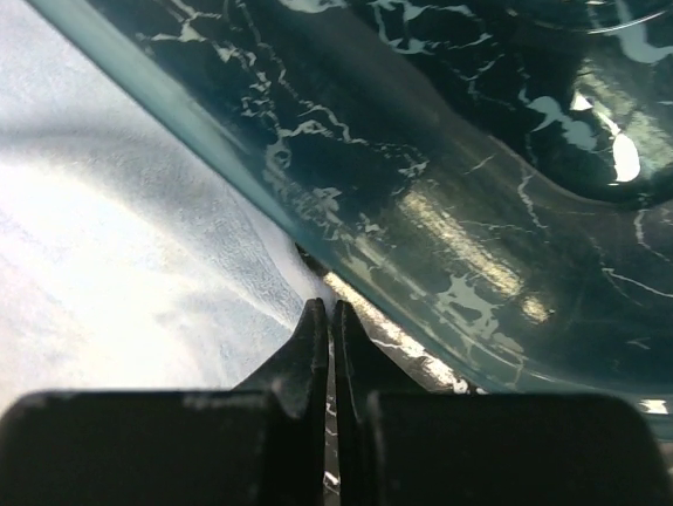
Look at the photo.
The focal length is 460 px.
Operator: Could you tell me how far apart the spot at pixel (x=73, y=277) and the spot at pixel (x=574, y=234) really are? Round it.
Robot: 32 cm
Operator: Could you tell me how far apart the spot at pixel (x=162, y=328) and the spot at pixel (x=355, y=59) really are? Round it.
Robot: 23 cm
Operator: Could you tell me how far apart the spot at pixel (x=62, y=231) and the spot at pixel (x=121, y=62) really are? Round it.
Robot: 14 cm
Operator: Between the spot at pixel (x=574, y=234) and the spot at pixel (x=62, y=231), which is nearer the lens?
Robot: the spot at pixel (x=574, y=234)
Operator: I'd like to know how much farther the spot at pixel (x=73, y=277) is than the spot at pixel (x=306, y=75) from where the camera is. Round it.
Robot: 13 cm
